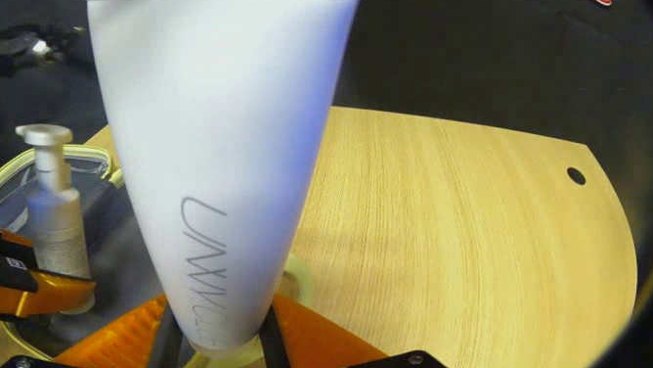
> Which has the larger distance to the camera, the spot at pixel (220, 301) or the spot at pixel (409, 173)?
The spot at pixel (409, 173).
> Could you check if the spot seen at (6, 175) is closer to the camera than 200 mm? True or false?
False.
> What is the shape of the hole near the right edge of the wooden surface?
Round or oval
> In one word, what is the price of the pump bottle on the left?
Unknown
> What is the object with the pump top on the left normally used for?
Dispensing liquid or foam
